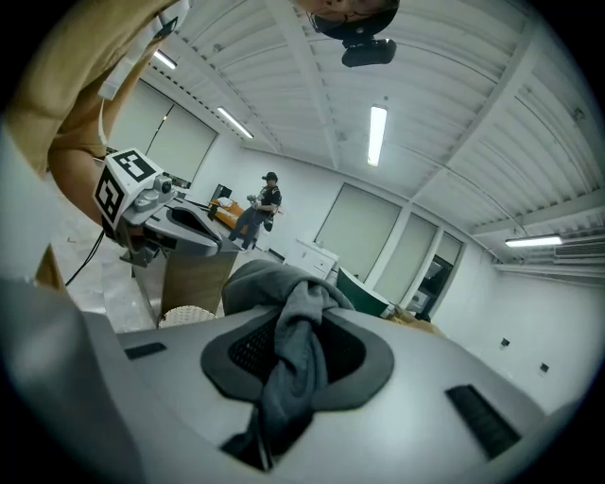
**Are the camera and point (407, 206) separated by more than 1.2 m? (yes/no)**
Yes

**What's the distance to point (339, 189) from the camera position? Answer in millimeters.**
Looks like 3473 mm.

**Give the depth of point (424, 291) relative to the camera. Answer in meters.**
Maybe 2.749 m.

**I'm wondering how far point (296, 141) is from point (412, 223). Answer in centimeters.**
About 346.3 cm, straight-line.

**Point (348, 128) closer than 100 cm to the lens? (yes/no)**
No

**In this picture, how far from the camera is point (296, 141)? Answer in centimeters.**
321.0 cm.

